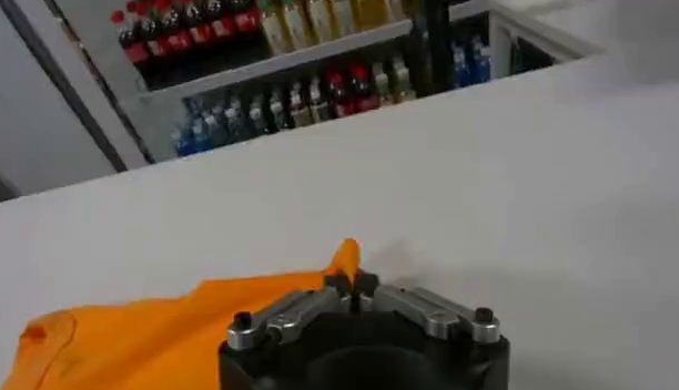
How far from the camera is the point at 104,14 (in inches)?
62.23

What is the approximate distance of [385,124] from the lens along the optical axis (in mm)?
437

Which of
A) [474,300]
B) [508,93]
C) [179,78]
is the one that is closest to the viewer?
[474,300]

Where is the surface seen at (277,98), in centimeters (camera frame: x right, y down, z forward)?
(-21.7, -34.1, 130.3)

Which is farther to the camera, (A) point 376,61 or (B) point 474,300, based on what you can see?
(A) point 376,61

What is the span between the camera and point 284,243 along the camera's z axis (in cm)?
31.3

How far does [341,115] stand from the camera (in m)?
1.23

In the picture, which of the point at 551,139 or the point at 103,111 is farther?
the point at 103,111

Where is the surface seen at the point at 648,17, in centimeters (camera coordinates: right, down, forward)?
(42.4, -24.4, 50.1)

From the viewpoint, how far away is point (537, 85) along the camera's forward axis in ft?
1.38

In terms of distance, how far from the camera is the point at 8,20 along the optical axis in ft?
5.24

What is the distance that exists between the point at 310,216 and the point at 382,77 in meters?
0.95

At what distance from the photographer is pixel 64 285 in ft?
1.14

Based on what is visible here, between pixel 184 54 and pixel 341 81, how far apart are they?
49.1 centimetres

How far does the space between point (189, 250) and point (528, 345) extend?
283 millimetres

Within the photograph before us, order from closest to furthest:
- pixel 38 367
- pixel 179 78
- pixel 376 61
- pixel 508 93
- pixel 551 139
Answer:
pixel 38 367 → pixel 551 139 → pixel 508 93 → pixel 179 78 → pixel 376 61

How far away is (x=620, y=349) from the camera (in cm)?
17.8

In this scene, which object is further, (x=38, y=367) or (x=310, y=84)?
(x=310, y=84)

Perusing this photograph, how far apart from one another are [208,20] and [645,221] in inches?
45.58

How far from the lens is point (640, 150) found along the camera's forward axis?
290mm

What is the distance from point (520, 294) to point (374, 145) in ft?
0.76

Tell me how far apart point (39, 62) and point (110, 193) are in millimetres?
1724

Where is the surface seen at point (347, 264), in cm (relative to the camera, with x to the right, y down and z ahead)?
(0.6, 4.8, 25.3)
